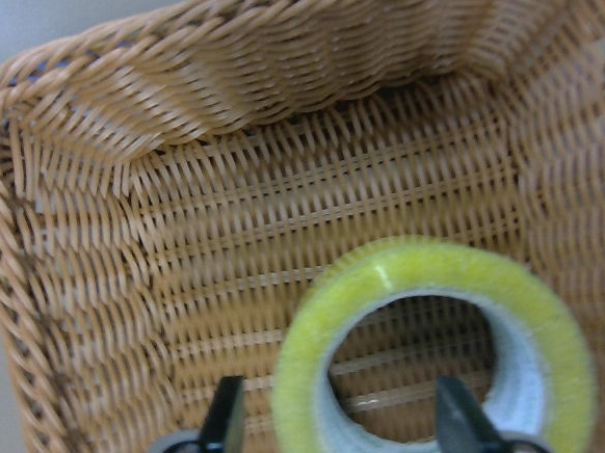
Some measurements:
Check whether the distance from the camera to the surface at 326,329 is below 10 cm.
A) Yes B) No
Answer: B
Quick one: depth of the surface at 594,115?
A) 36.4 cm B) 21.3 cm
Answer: B
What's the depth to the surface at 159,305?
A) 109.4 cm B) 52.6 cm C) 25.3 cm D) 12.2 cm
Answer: C
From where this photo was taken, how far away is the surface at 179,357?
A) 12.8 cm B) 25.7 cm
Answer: B
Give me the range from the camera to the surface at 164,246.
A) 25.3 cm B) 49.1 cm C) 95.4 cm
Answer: A
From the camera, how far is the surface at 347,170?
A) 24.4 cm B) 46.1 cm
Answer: A
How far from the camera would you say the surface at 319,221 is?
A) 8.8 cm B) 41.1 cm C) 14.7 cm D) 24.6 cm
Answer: D
